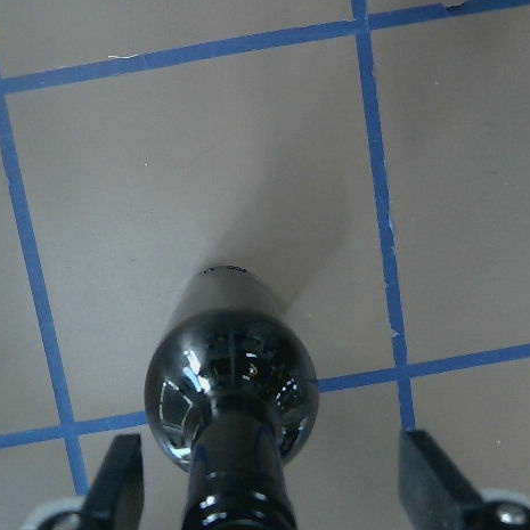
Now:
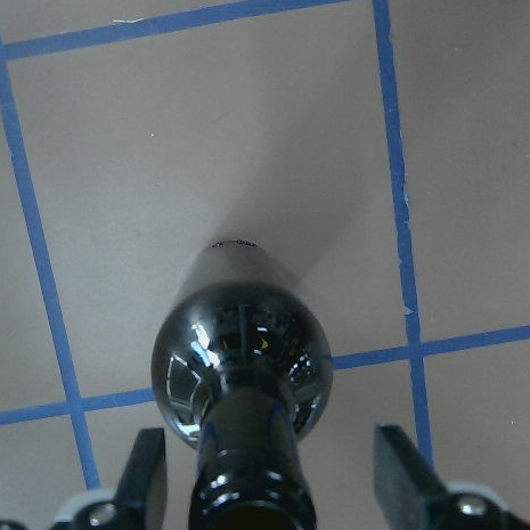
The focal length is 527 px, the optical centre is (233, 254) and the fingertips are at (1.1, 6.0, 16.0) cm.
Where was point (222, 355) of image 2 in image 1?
[213, 380]
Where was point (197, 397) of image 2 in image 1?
[189, 421]
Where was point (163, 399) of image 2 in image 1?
[156, 423]
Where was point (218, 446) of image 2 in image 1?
[207, 468]
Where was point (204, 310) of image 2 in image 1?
[195, 337]
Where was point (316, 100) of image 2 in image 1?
[303, 132]
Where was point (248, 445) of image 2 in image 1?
[236, 467]
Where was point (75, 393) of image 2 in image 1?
[69, 417]
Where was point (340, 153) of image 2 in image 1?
[326, 181]
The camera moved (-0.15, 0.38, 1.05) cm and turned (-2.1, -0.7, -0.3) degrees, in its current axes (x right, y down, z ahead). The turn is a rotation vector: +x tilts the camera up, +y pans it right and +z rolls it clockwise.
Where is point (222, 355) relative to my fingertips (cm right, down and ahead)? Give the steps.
In image 1: (213, 380)
Lens distortion: small
Without the rotation = (213, 380) rotated by (2.1, 0.7, 0.3) degrees = (219, 360)
Shift in y = 360 − 355 = 5 px, too small to triangulate
Estimated depth ≈ 18.9 cm
Right of the camera = (x − centre x) × depth / focal length = (222 − 233) × 18.9 / 527 = -0.4 cm
Down from the camera = (y − centre y) × depth / focal length = (355 − 254) × 18.9 / 527 = 3.6 cm
From the fingertips = (right, down, depth) − fingertips = (-0.4, 3.6, 18.9) − (1.1, 6.0, 16.0) = (-1.5, -2.4, 2.9) cm
Between the fingers? no
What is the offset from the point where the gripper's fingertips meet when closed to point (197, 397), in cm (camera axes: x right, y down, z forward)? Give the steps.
In image 1: (189, 421)
Lens distortion: small
Without the rotation = (189, 421) rotated by (2.1, 0.7, 0.3) degrees = (195, 400)
Shift in y = 400 − 397 = 3 px, too small to triangulate
Estimated depth ≈ 18.9 cm
Right of the camera = (x − centre x) × depth / focal length = (197 − 233) × 18.9 / 527 = -1.3 cm
Down from the camera = (y − centre y) × depth / focal length = (397 − 254) × 18.9 / 527 = 5.1 cm
From the fingertips = (right, down, depth) − fingertips = (-1.3, 5.1, 18.9) − (1.1, 6.0, 16.0) = (-2.4, -0.9, 2.9) cm
Between the fingers? no
